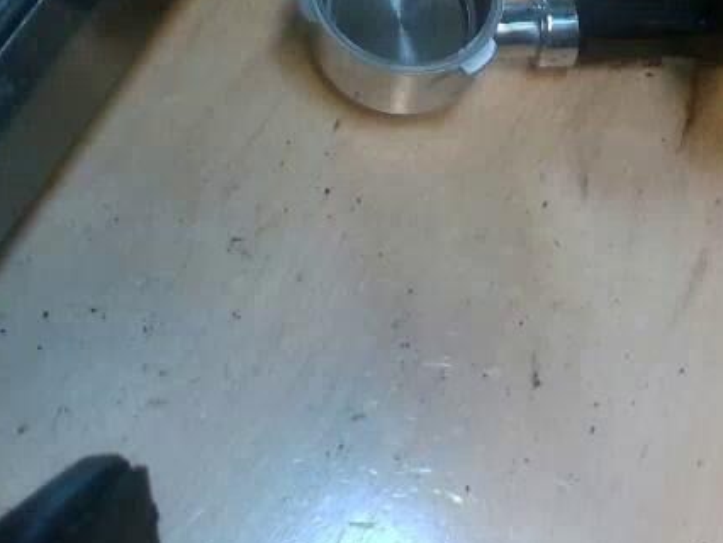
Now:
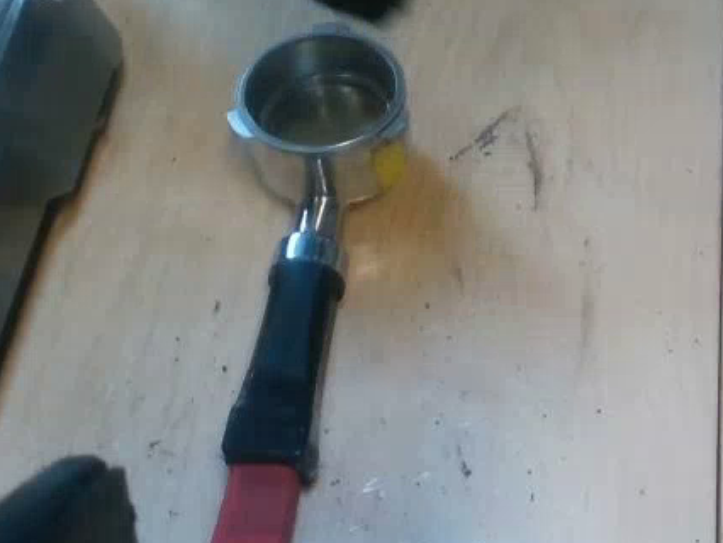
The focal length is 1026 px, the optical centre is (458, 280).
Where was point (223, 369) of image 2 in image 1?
[325, 190]
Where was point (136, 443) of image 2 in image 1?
[218, 233]
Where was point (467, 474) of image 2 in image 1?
[536, 384]
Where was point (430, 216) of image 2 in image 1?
[575, 116]
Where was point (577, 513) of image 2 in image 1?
[632, 461]
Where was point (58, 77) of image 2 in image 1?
out of view
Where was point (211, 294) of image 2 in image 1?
[335, 110]
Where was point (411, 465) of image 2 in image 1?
[484, 356]
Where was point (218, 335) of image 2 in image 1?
[330, 153]
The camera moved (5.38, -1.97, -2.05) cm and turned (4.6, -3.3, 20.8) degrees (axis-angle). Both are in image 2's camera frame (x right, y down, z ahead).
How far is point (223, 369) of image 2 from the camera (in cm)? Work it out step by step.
Match in image 1: (325, 190)
Lens distortion: small
With the camera's turn undone = (325, 190) rotated by (-4.6, 3.3, -20.8) degrees = (375, 313)
Parallax in x = 375 - 223 = 152 px
Pixels from centre = 375 - 458 = -83 px
Depth = (focal length * move right - pixels from centre * move ahead) / parallax = (1026 * 5.38 - (-83) * (-2.05)) / 152 = (5519.88 - 170.15) / 152 = 5349.73 / 152 = 35.2 cm
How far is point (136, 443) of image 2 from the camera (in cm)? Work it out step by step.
Match in image 1: (218, 233)
Lens distortion: small
With the camera's turn undone = (218, 233) rotated by (-4.6, 3.3, -20.8) degrees = (291, 391)
Parallax in x = 291 - 136 = 155 px
Pixels from centre = 291 - 458 = -167 px
Depth = (focal length * move right - pixels from centre * move ahead) / parallax = (1026 * 5.38 - (-167) * (-2.05)) / 155 = (5519.88 - 342.35) / 155 = 5177.53 / 155 = 33.4 cm
